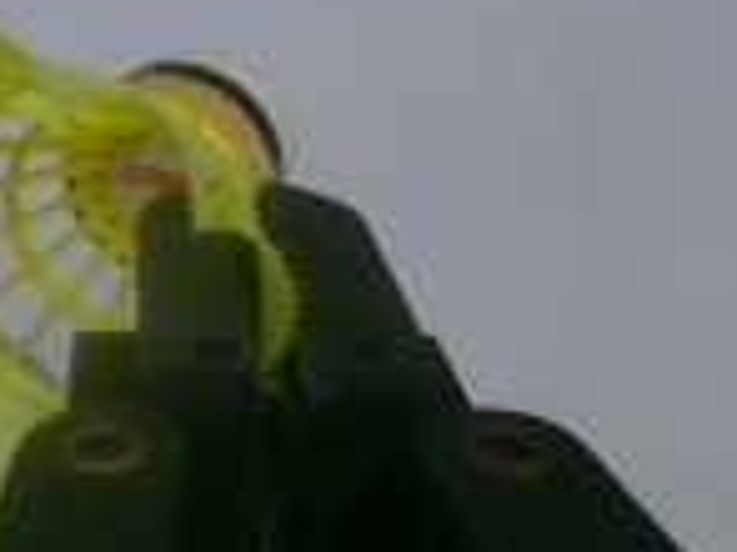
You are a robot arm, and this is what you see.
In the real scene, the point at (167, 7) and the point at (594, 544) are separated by 0.407 metres, point to point.
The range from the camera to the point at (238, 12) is 0.461 metres.
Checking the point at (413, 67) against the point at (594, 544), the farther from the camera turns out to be the point at (413, 67).
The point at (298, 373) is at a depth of 0.086 metres.
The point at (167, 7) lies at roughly 0.443 metres from the camera.
